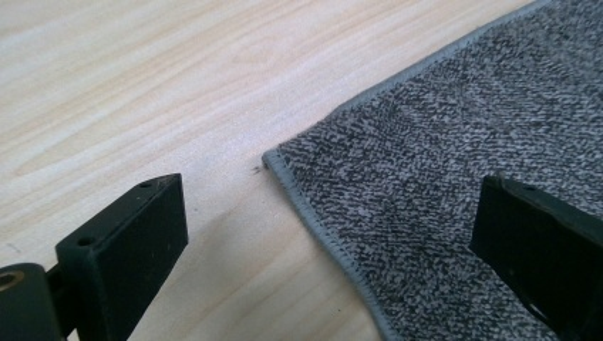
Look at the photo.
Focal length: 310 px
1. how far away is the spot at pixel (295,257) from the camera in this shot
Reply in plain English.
0.112 m or so.
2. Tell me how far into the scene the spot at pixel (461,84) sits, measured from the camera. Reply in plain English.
0.133 m or so.
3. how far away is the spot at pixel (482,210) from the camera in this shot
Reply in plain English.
Roughly 0.086 m.
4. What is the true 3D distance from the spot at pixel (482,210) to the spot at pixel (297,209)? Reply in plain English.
I get 0.060 m.
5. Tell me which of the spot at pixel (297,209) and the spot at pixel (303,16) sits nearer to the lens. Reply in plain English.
The nearer one is the spot at pixel (297,209).
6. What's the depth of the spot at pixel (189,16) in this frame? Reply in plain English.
About 0.138 m.
